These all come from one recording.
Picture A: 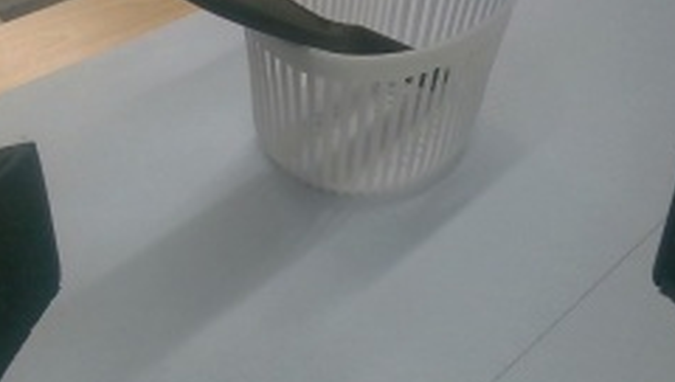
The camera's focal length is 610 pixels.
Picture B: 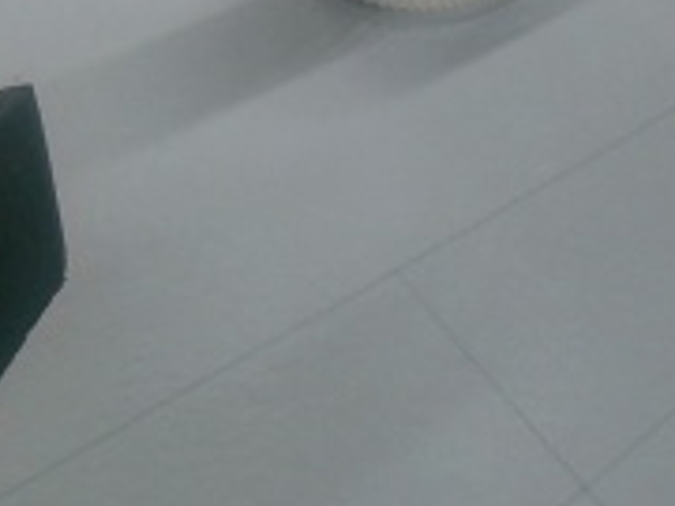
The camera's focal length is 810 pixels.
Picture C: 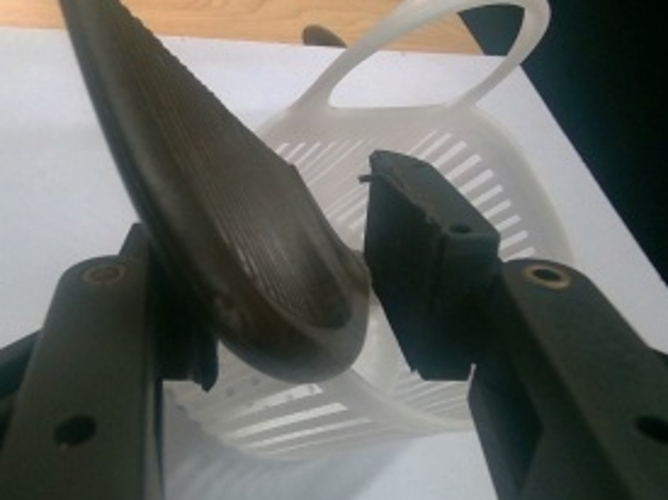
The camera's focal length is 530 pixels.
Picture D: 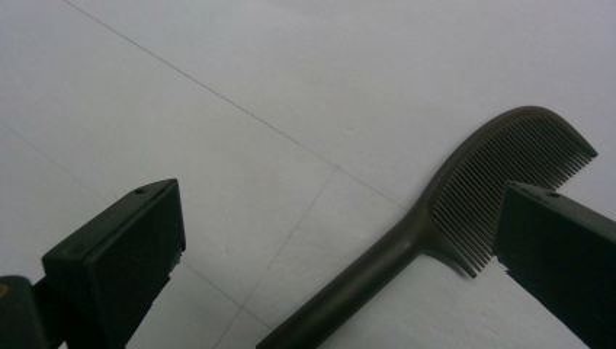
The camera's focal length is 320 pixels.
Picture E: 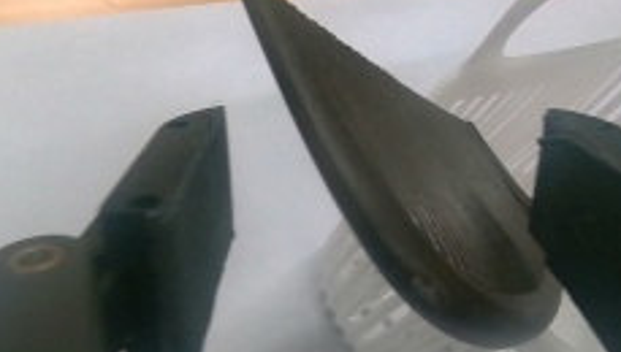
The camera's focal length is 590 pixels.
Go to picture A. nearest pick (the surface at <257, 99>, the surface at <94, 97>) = surface at <257, 99>
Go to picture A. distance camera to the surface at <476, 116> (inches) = 12.9
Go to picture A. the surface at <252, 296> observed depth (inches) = 10.6
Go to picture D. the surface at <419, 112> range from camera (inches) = 7.4
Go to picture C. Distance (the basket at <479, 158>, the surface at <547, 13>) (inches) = 2.8
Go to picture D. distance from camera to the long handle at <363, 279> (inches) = 5.9
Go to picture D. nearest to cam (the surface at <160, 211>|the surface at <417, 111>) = surface at <160, 211>
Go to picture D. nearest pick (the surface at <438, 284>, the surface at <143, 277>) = surface at <143, 277>
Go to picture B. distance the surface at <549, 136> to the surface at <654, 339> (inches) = 3.8
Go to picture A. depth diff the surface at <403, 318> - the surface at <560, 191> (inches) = -2.2
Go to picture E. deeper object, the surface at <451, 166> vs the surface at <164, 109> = surface at <164, 109>
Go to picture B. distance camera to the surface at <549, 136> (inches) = 12.7
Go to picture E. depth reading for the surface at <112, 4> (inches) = 10.6
